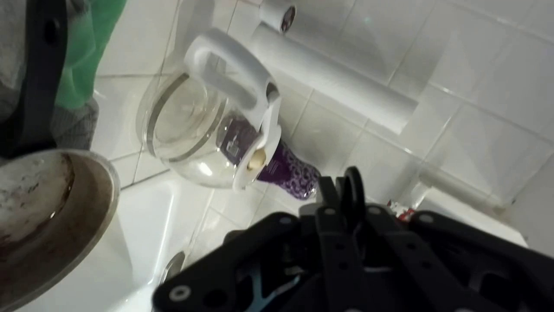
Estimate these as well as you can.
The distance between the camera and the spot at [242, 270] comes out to 0.095 meters.
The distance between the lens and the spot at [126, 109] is 0.360 meters.
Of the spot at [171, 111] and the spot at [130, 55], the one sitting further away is the spot at [171, 111].
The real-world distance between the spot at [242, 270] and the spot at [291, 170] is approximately 0.458 meters.
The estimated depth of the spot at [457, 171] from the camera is 0.508 meters.
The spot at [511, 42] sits 0.438 meters from the camera.
